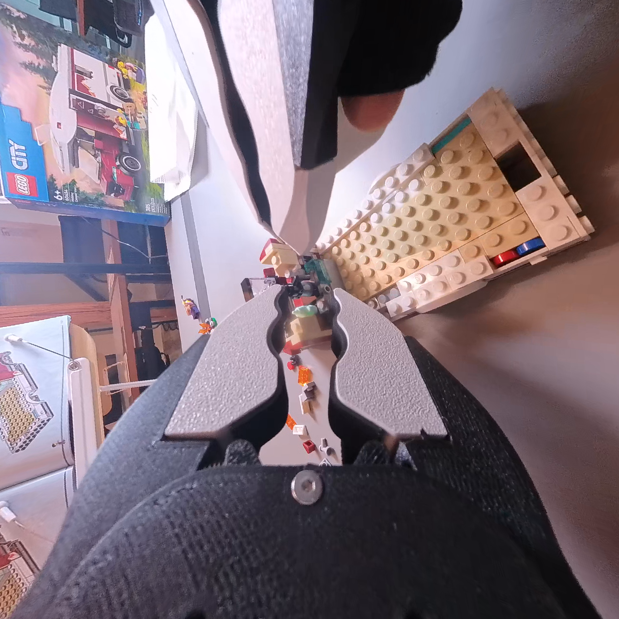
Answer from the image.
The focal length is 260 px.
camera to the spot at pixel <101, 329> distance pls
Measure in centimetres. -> Roughly 248.6 centimetres.
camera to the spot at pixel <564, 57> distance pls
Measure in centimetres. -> Roughly 9.5 centimetres.
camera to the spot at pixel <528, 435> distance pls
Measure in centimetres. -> Roughly 11.2 centimetres.
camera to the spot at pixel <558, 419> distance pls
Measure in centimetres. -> Roughly 10.4 centimetres.
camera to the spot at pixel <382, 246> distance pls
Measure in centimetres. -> Roughly 13.6 centimetres.
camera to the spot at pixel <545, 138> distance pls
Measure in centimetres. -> Roughly 10.1 centimetres.
